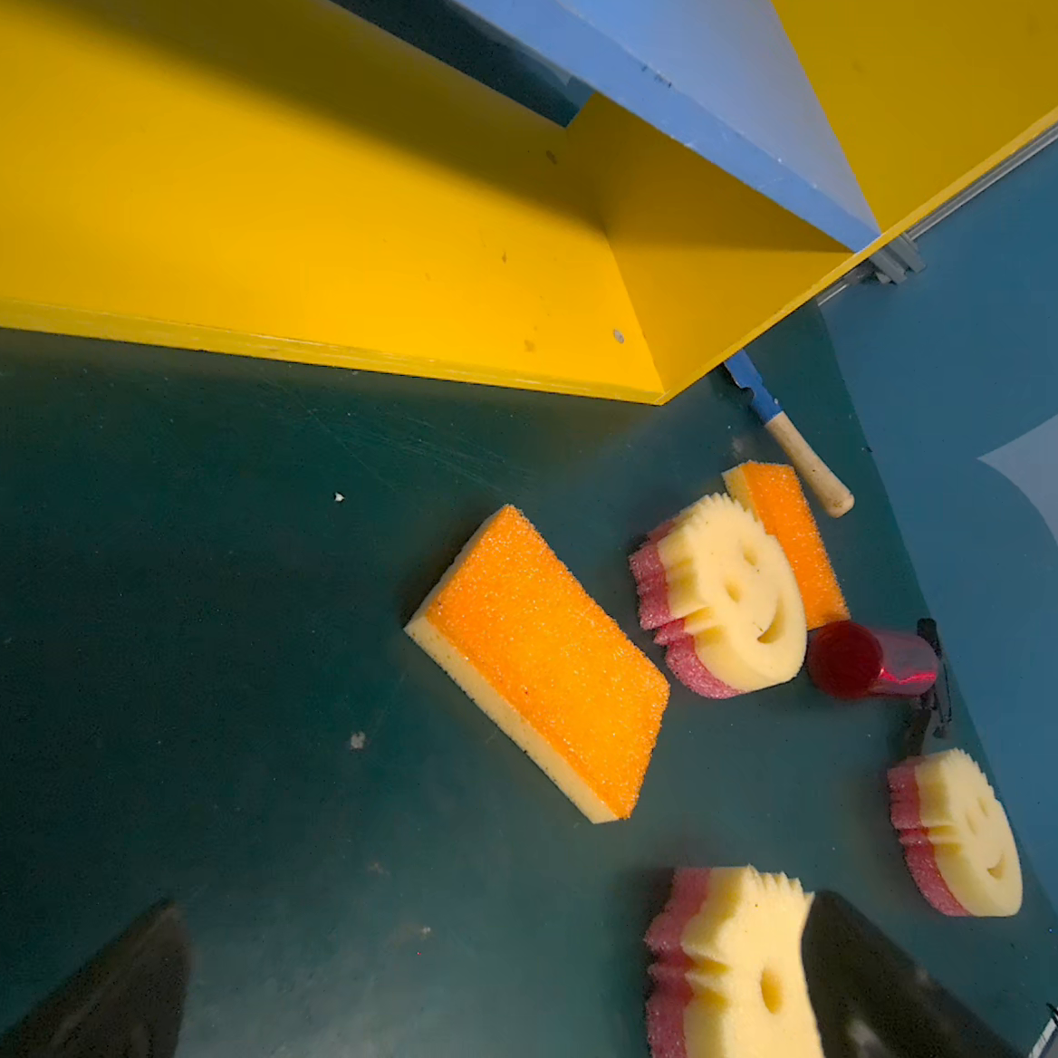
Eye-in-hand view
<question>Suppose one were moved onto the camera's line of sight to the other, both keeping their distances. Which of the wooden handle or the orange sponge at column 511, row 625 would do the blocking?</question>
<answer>the orange sponge</answer>
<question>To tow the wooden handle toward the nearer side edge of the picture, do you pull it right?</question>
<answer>yes</answer>
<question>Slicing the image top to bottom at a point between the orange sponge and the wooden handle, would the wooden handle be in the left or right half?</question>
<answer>right</answer>
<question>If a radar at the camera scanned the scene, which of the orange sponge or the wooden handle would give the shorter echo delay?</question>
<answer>the orange sponge</answer>
